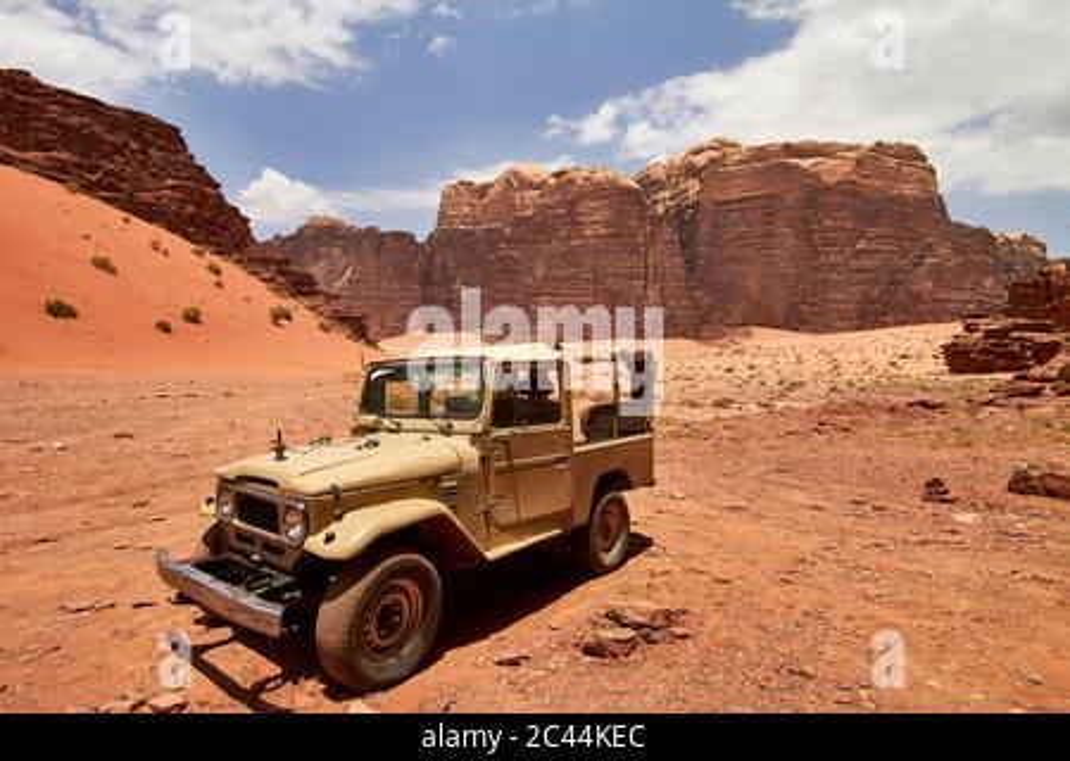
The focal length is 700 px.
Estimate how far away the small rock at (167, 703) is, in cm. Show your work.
Edge pixels: (148, 704), (187, 702)
Actual span ≈ 24.0 cm
Apparent span = √((187 − 148)² + (704 − 702)²) = 39 px
Distance = focal length × actual span ÷ apparent span = 700 × 24.0 ÷ 39 = 430.8 cm
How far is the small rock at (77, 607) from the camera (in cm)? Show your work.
Edge pixels: (60, 608), (98, 601)
Actual span ≈ 31.5 cm
Apparent span = √((98 − 60)² + (608 − 601)²) = 39 px
Distance = focal length × actual span ÷ apparent span = 700 × 31.5 ÷ 39 = 565.4 cm
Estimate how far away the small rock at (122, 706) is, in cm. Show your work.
Edge pixels: (101, 705), (146, 705)
Actual span ≈ 26.8 cm
Apparent span = 146 − 101 = 45 px
Distance = focal length × actual span ÷ apparent span = 700 × 26.8 ÷ 45 = 416.9 cm
